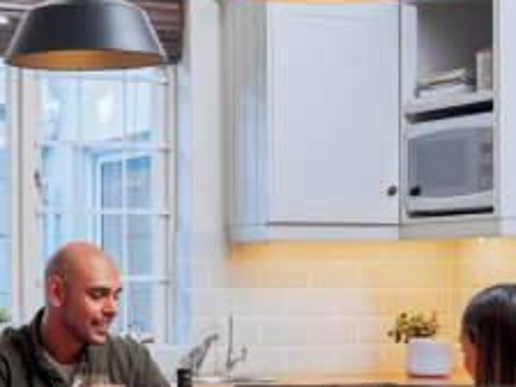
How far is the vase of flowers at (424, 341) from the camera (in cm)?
559.0
